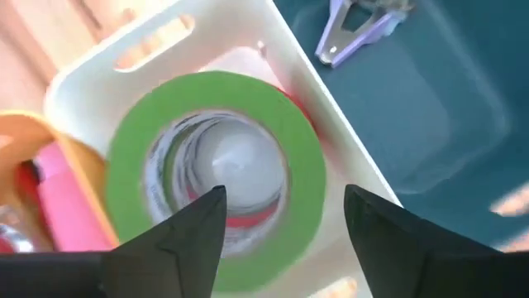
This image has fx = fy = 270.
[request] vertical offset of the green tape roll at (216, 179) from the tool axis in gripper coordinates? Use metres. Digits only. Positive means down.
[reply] +0.039
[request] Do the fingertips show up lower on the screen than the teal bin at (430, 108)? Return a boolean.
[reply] True
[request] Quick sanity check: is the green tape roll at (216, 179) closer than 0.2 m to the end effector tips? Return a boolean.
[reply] True
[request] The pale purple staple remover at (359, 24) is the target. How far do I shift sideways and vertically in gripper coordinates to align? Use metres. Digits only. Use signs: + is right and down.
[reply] [+0.063, -0.074]
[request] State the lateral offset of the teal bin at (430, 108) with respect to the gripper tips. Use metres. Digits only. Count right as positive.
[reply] +0.120
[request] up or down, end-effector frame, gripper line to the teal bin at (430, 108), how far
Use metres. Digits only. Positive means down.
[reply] -0.014
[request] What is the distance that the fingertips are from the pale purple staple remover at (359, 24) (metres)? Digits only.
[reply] 0.161
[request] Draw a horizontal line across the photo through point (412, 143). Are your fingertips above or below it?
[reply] Below
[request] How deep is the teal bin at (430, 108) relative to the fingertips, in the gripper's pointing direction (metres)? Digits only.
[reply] 0.110
